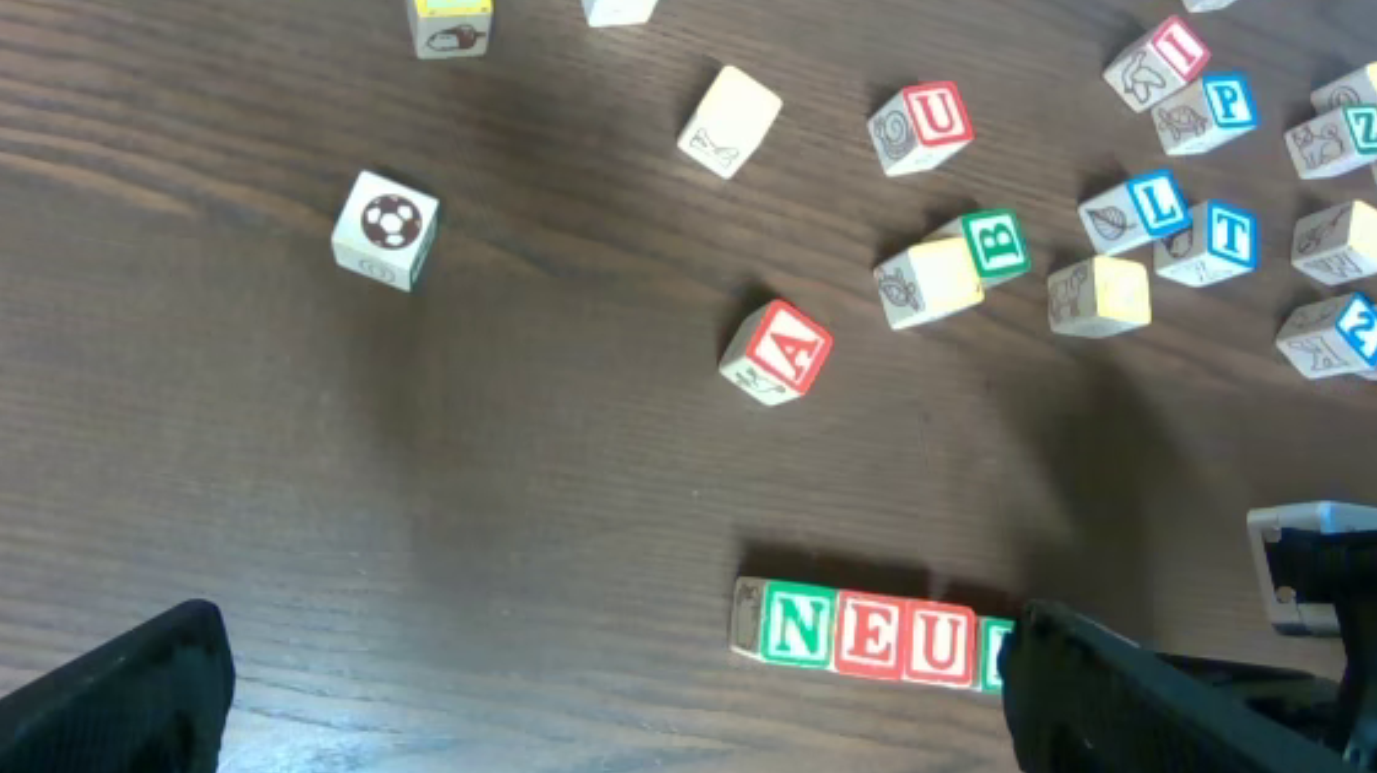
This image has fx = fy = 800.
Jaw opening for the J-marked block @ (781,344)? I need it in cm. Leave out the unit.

3.5

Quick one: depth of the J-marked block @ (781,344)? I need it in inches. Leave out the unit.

12.5

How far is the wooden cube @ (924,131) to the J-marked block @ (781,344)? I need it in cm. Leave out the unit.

12.7

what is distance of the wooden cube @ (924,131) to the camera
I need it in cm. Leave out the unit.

35.5

